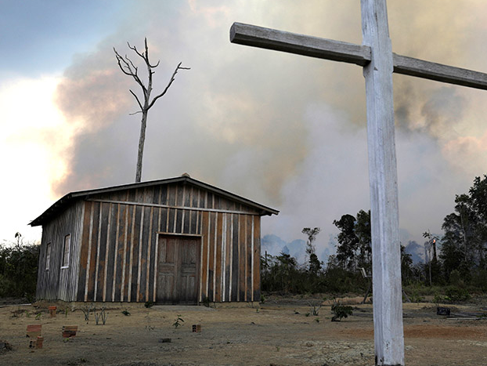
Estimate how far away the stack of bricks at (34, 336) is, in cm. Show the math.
Endpoints: (33, 324), (36, 349)
Actual size ≈ 40.2 cm
Size in the image = √((36 - 33)² + (349 - 324)²) = 25 px
Focal length ≈ 490 px
Distance = focal length × actual size / size in the image = 490 × 40.2 / 25 = 787.9 cm
